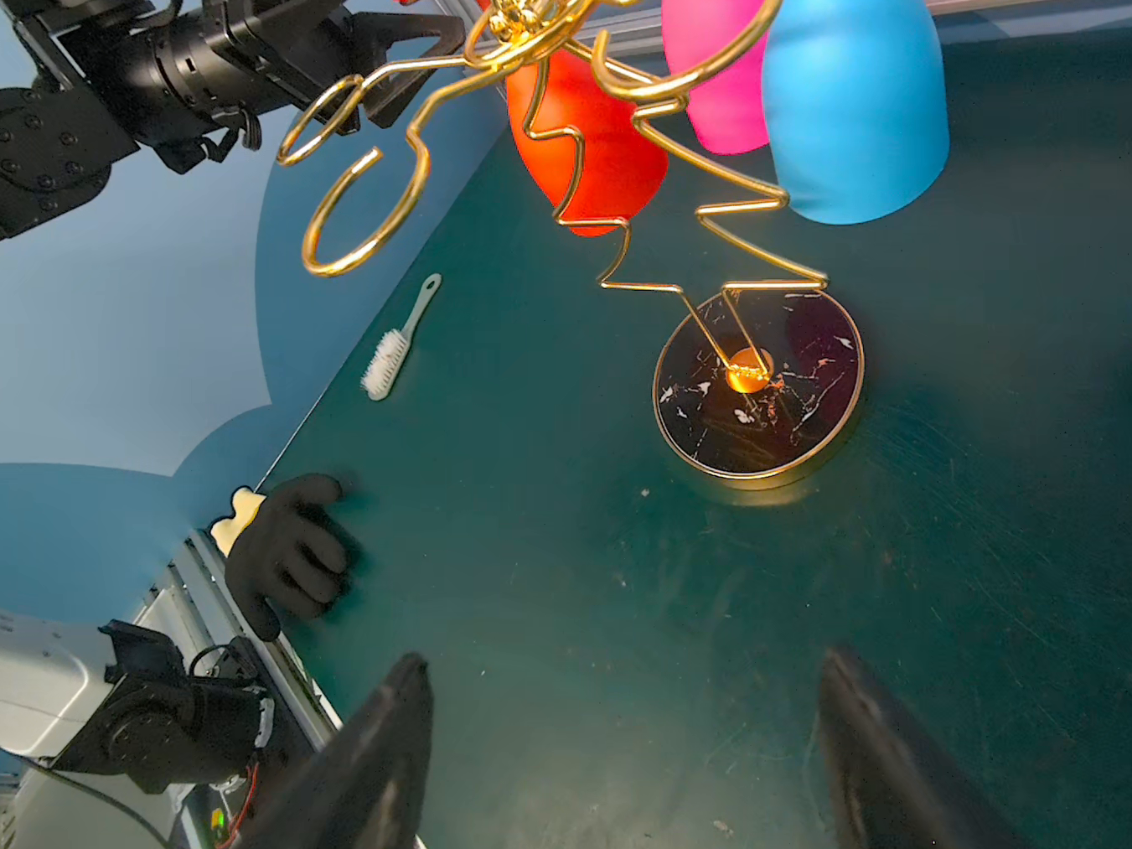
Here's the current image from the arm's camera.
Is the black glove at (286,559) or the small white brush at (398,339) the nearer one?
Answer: the black glove
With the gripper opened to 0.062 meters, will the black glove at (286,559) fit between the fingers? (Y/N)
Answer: N
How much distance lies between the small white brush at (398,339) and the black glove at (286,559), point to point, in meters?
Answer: 0.252 meters
